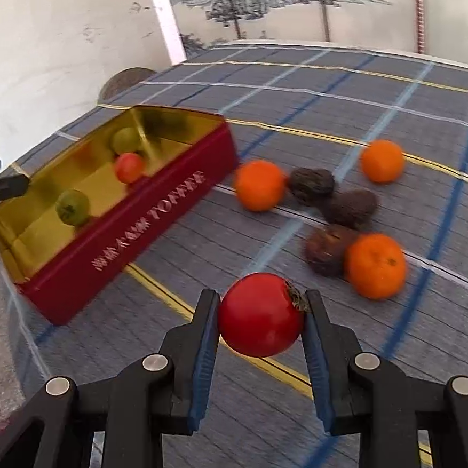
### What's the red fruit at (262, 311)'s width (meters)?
Approximately 0.029 m.

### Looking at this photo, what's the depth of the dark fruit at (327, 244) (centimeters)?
I'd estimate 20.2 cm.

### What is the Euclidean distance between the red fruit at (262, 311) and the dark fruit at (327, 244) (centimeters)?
Looks like 10.6 cm.

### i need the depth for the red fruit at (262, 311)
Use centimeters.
10.5 cm from the camera.

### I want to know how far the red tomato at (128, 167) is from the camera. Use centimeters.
Maybe 32.1 cm.

